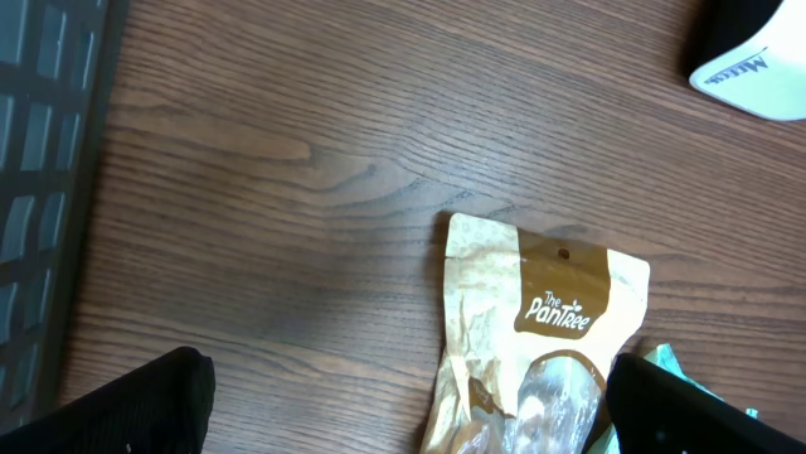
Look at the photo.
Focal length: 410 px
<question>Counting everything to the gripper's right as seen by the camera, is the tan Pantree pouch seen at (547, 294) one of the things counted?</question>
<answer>Yes</answer>
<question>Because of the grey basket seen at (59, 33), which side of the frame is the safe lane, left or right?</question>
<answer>Right</answer>
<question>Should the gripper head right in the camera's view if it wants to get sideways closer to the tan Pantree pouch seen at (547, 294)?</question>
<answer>Yes</answer>
